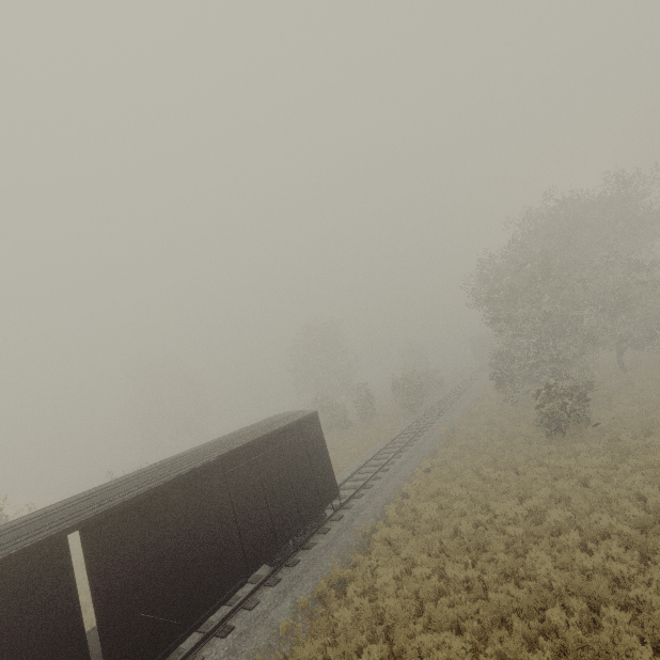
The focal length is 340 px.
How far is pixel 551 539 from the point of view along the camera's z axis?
34.7 feet

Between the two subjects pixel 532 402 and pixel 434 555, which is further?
pixel 532 402

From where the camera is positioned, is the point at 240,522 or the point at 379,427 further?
the point at 379,427

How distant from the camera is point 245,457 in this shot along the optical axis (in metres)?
11.3

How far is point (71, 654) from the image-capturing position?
6.61 meters

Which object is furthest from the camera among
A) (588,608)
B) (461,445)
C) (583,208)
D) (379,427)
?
(379,427)

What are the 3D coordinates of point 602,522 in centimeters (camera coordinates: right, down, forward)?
(808, 575, 1016)

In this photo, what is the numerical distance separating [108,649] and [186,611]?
178 centimetres

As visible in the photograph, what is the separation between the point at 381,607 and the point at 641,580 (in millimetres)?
6450

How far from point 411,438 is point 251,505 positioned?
15.6m

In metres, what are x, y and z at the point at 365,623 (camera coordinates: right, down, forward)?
(0.94, 7.76, 8.99)

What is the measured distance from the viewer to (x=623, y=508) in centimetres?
1071

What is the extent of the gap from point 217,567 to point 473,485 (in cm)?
1078

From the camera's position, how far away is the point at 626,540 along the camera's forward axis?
30.1ft

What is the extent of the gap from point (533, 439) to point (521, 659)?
44.4ft

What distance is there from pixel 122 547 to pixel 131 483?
1621 millimetres

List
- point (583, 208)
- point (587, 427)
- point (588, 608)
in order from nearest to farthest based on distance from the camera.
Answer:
point (588, 608) < point (587, 427) < point (583, 208)

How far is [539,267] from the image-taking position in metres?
22.8

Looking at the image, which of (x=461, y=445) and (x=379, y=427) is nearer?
(x=461, y=445)

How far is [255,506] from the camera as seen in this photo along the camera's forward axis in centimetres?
1103

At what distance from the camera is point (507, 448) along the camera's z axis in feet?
60.3
